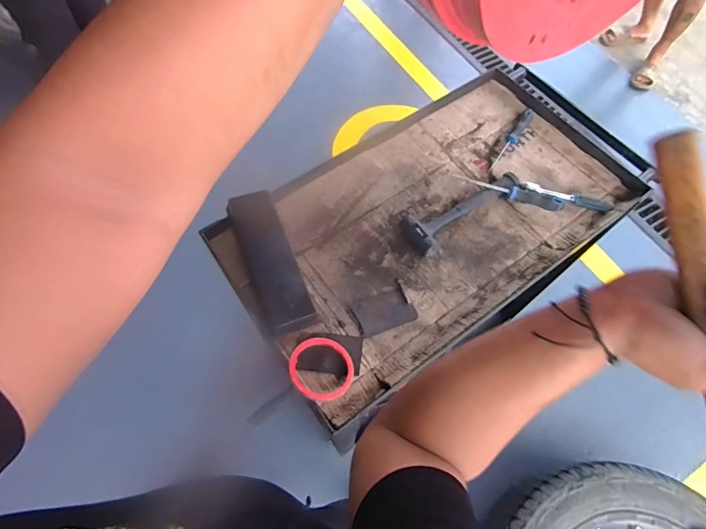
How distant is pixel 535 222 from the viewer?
0.885 m

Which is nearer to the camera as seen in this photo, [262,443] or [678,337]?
[678,337]

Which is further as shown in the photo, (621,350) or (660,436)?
(660,436)

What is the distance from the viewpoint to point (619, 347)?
1.122 feet

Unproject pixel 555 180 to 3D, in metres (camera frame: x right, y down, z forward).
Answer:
(0.447, -0.184, 0.940)

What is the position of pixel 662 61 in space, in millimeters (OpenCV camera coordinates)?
(1597, -1046, 2199)

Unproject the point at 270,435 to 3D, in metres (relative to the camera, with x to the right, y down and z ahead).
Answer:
(-0.241, 0.500, 1.246)

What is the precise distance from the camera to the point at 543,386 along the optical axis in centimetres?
36.8

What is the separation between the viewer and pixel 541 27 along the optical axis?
391mm

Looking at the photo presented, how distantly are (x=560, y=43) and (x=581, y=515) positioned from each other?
1149 mm

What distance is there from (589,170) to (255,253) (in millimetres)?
739

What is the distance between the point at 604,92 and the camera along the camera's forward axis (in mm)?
2356

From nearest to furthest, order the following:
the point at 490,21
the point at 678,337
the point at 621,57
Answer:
the point at 678,337 → the point at 490,21 → the point at 621,57

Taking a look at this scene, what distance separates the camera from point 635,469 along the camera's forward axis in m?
1.170

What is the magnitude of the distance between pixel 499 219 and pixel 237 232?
53.6 centimetres

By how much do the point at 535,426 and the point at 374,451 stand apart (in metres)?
1.223

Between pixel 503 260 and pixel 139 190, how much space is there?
2.477 ft

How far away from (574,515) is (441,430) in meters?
0.963

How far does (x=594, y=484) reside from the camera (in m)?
1.118

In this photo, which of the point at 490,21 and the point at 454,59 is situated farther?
the point at 454,59

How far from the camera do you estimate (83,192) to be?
192 mm

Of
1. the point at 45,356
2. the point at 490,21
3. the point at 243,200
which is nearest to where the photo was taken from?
the point at 45,356

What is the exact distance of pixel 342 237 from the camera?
2.845 ft
